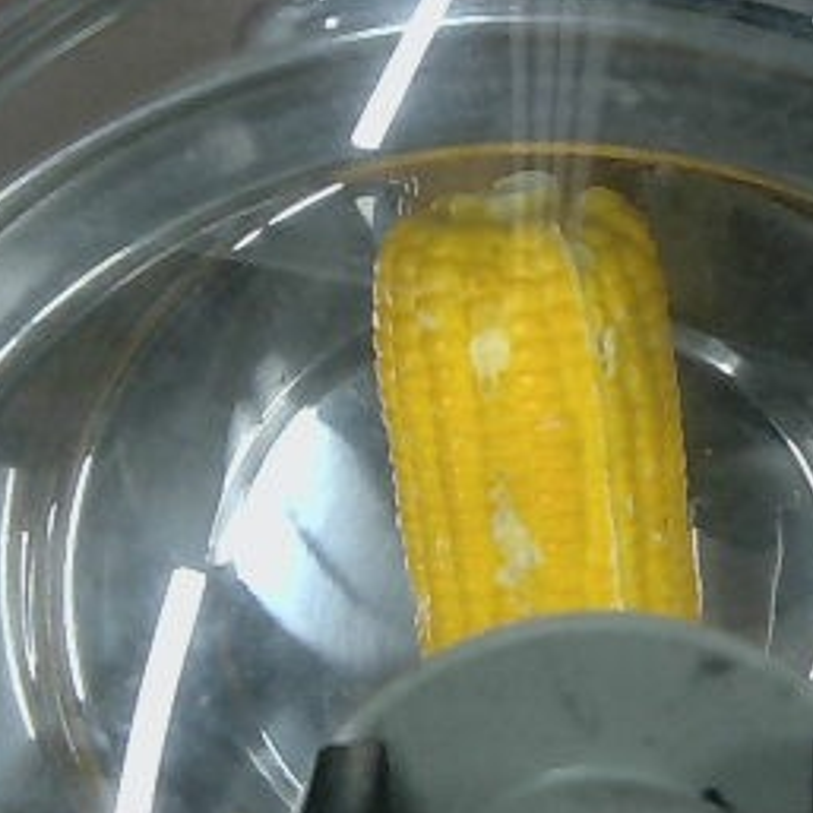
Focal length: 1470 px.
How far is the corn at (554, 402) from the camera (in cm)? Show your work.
Actual span ~ 5.0 cm
Endpoints: (387, 424), (676, 386)
Span in pixels = sqrt((676 - 387)**2 + (424 - 386)**2) = 291 px
Distance = focal length * actual span / span in pixels = 1470 * 5.0 / 291 = 25.3 cm
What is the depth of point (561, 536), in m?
0.242
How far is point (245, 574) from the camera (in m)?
0.300
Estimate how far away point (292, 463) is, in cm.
29.7
